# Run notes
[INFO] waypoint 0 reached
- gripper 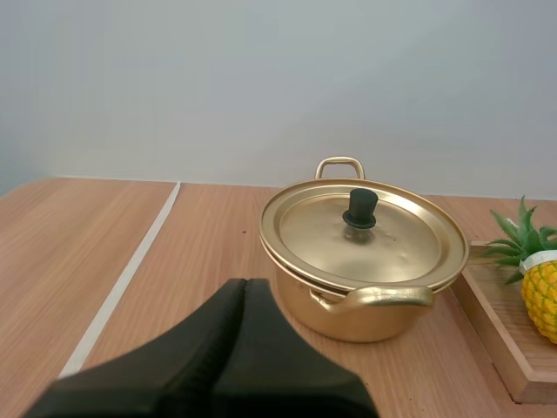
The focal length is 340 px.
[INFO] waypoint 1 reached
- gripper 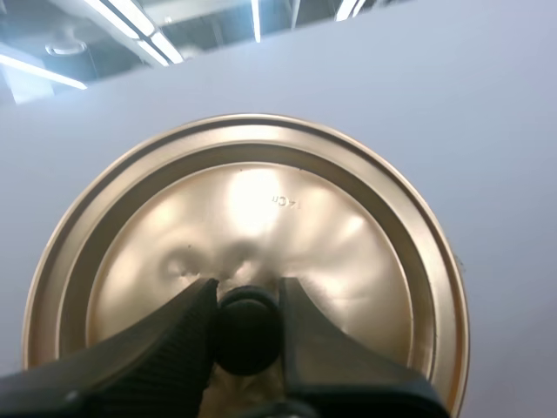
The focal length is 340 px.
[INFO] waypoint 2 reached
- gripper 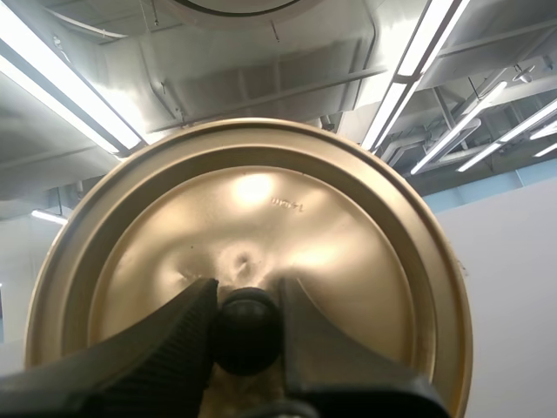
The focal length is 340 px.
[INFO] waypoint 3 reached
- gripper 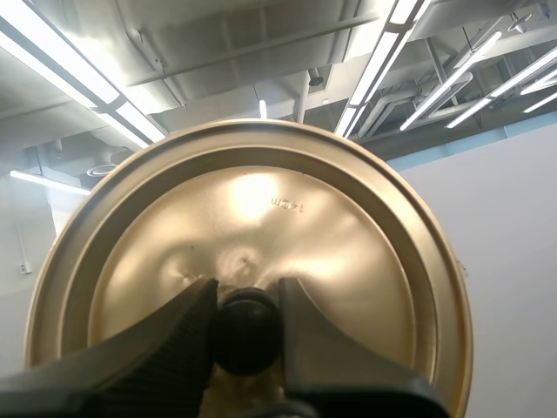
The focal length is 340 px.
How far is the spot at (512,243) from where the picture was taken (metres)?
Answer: 0.585 meters.
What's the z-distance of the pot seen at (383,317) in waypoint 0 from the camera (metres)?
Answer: 0.237 meters.
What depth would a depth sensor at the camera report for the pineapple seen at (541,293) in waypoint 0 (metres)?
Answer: 0.261 meters.
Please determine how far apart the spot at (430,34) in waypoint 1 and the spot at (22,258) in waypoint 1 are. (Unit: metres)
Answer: 0.618 meters.
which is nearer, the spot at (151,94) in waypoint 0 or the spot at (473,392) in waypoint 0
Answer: The spot at (473,392) in waypoint 0.
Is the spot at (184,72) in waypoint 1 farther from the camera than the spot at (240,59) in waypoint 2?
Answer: Nope.
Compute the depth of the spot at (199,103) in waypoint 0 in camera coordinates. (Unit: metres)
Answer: 0.438 meters.
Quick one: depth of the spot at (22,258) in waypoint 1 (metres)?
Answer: 0.467 meters.
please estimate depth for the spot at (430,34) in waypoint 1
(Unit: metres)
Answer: 0.415 meters.
